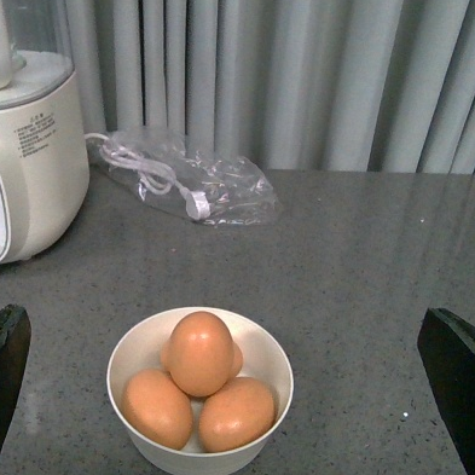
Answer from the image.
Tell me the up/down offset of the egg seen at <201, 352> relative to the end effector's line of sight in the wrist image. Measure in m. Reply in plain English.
Move 0.149 m down.
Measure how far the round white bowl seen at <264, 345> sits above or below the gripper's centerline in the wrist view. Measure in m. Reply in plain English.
About 0.179 m down.
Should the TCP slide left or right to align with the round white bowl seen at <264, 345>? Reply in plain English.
It's right for the round white bowl seen at <264, 345>.
